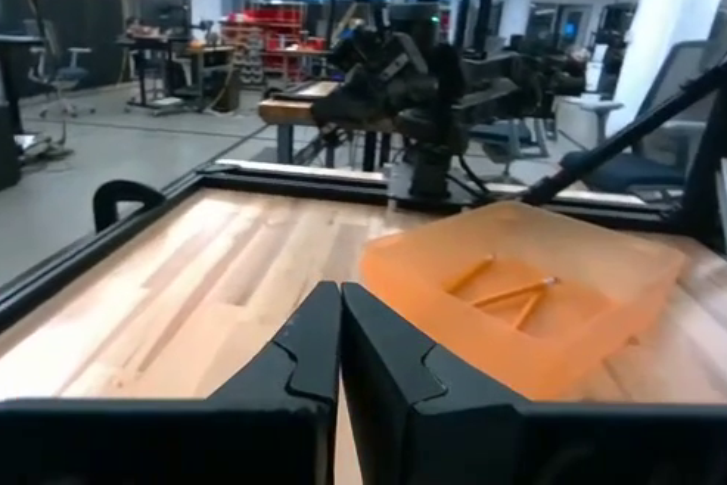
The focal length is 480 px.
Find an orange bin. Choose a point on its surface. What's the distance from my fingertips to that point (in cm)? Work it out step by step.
Where the fingertips would meet: pixel (346, 307), depth ≈ 11.0 cm
Orange bin: pixel (530, 288), depth ≈ 48.9 cm
Forward = object depth - fingertip depth = 48.9 - 11.0 = 37.9 cm
Right of the fingertips ≈ 22.4 cm
Down from the fingertips ≈ 4.7 cm
Straight-line distance = √(forward² + right² + down²) = √(37.9² + 22.4² + 4.7²) = 44.3 cm
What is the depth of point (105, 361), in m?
0.38
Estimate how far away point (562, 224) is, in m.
0.54
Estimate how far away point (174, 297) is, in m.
0.47
